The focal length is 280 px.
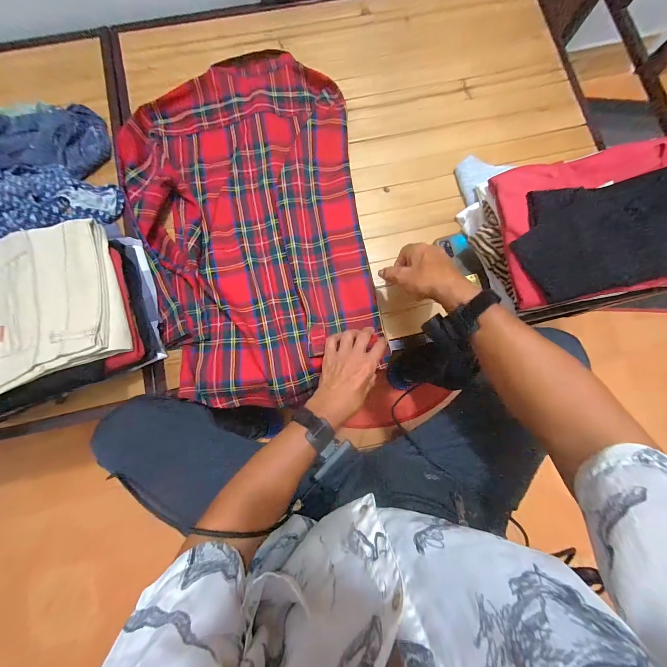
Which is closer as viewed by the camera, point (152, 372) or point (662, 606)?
point (662, 606)

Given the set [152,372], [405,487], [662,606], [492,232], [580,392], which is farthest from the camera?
[152,372]

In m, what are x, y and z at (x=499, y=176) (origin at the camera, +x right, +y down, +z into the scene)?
(0.259, -0.244, 0.441)

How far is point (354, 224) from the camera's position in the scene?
51.8 centimetres

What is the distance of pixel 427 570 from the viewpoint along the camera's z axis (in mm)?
229

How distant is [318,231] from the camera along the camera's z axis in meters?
0.530

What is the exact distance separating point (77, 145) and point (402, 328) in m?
0.717

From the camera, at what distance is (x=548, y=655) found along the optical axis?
0.147m

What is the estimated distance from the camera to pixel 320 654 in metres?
0.203

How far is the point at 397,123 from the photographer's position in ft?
1.930

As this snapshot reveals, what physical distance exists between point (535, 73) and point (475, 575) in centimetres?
93.2

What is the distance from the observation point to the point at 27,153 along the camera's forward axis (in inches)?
21.16

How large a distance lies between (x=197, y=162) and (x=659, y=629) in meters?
0.795

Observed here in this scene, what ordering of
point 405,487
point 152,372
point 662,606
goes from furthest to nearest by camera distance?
point 152,372 → point 405,487 → point 662,606

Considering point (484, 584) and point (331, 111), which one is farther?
point (331, 111)

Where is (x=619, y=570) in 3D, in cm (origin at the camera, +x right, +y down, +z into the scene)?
(19.2, 15.9, 19.0)

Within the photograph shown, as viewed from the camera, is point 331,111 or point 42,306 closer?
point 42,306

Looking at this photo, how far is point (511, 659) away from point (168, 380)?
525 millimetres

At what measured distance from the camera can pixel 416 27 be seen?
622 mm

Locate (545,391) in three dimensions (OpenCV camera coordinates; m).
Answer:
(0.222, 0.060, 0.296)

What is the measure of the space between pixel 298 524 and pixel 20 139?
850mm

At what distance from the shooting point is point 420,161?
0.612 m

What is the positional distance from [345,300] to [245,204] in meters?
0.275
